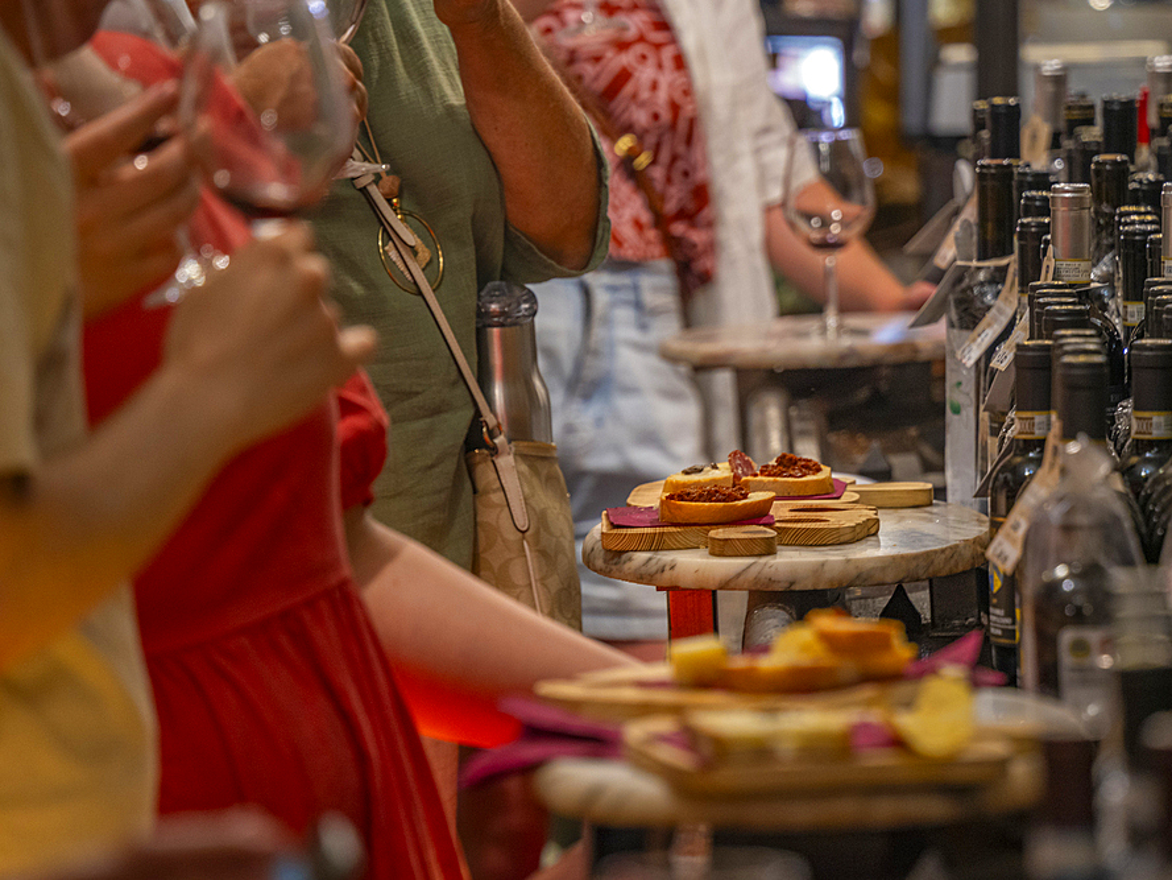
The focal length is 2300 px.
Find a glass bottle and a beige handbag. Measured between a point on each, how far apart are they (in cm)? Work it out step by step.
Glass bottle: pixel (966, 323), depth: about 205.9 cm
Beige handbag: pixel (504, 478), depth: about 203.4 cm
Difference in the image plane: about 43.5 cm
Depth difference = 205.9 - 203.4 = 2.5 cm
Straight-line distance = sqrt(difference in the image plane^2 + depth difference^2) = sqrt(43.5^2 + 2.5^2) = 43.6 cm
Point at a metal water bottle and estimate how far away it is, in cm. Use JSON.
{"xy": [512, 362], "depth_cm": 208.0}
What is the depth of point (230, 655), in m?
1.446
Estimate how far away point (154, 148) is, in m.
1.353
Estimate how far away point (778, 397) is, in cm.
274.3
